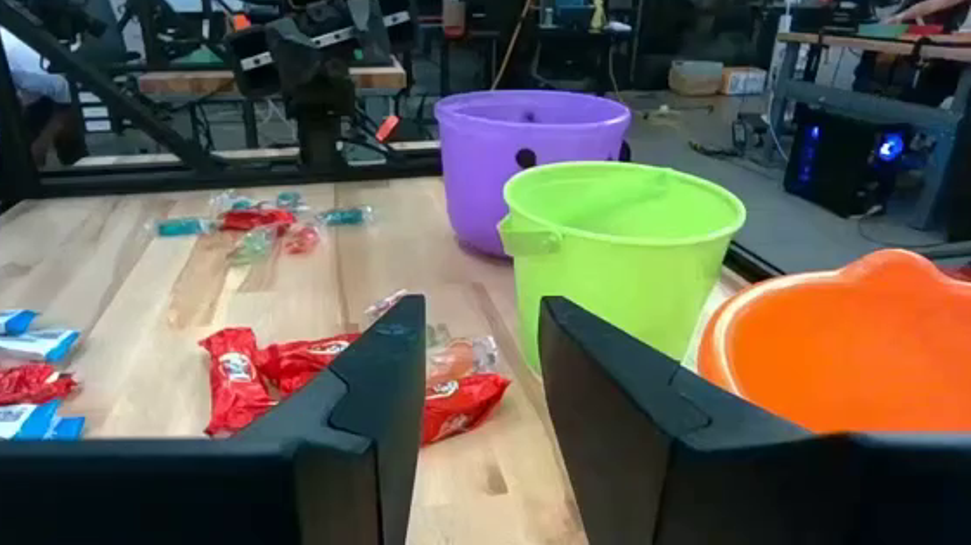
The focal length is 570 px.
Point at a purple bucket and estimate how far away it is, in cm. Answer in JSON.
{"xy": [511, 130], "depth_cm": 45.0}
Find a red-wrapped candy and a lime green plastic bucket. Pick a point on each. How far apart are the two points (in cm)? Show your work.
Red-wrapped candy: pixel (243, 400), depth ~ 32.8 cm
Lime green plastic bucket: pixel (592, 213), depth ~ 43.3 cm
Offset in the image plane ~ 25.8 cm
Depth offset = 43.3 - 32.8 = 10.5 cm
Total distance = sqrt(offset in the image plane**2 + depth offset**2) = sqrt(25.8**2 + 10.5**2) = 27.9 cm
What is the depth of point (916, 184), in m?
2.69
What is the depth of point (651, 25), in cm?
383.2
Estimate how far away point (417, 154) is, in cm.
78.9
